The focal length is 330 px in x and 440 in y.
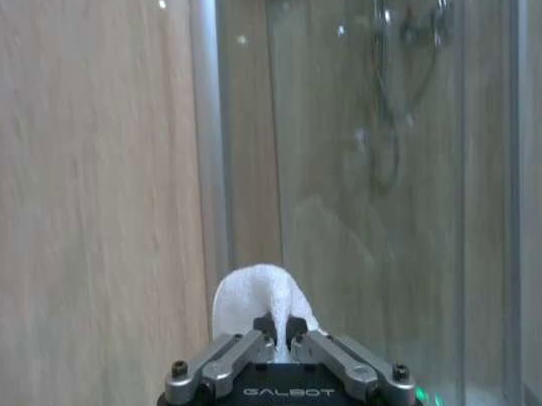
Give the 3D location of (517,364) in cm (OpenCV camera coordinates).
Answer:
(34.6, 17.1, 47.0)

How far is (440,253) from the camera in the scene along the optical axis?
470 mm

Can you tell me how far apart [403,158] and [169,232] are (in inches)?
12.79

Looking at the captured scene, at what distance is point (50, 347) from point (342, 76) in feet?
1.338

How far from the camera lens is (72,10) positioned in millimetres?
257

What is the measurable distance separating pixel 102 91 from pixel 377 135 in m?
0.348

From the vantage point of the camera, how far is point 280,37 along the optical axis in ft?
1.489

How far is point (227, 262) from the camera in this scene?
491 mm

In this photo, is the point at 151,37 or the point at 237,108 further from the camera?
the point at 237,108

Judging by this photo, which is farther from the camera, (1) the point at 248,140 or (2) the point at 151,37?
(1) the point at 248,140

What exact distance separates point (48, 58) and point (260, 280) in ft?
0.631

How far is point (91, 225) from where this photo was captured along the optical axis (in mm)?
268

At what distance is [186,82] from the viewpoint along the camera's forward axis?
0.453 meters

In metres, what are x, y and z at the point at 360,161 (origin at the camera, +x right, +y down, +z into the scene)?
(0.124, -0.044, 0.472)

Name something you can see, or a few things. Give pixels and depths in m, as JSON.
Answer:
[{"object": "towel", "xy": [251, 291], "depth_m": 0.212}]

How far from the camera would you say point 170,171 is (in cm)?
40.1

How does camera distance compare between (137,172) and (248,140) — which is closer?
(137,172)

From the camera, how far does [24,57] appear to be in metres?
0.216
